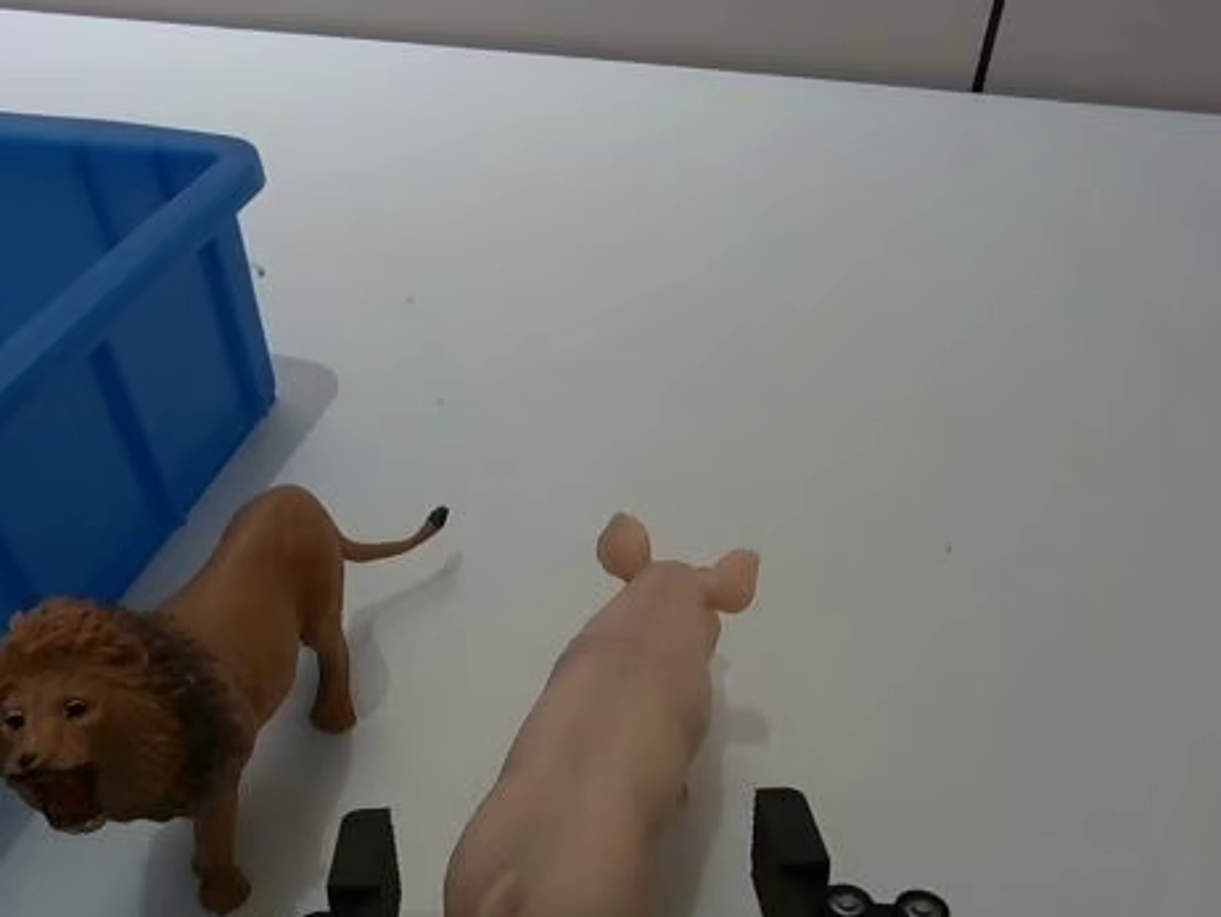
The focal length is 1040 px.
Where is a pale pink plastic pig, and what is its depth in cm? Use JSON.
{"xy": [553, 873], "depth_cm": 15.0}
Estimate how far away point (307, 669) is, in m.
0.231
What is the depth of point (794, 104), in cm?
42.8
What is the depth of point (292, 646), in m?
0.189
